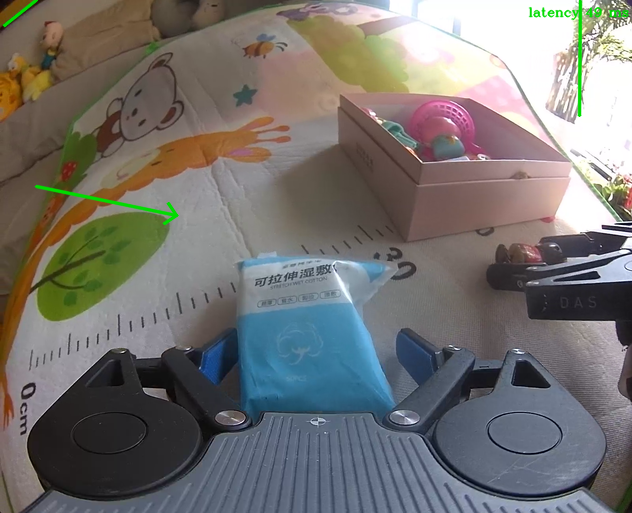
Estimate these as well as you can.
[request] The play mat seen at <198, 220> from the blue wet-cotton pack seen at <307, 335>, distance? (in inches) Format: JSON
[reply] {"value_in": 7.4}
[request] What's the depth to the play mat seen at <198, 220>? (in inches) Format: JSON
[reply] {"value_in": 10.0}
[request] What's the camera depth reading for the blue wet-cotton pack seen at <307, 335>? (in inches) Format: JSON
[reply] {"value_in": 4.4}
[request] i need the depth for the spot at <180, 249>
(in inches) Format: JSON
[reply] {"value_in": 9.0}
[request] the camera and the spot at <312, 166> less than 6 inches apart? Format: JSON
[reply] {"value": false}
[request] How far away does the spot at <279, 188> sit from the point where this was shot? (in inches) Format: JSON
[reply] {"value_in": 11.2}
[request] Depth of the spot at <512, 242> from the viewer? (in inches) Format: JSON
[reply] {"value_in": 8.8}
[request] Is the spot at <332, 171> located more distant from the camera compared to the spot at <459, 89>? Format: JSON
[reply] {"value": false}
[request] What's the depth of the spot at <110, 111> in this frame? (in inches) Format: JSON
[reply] {"value_in": 20.2}
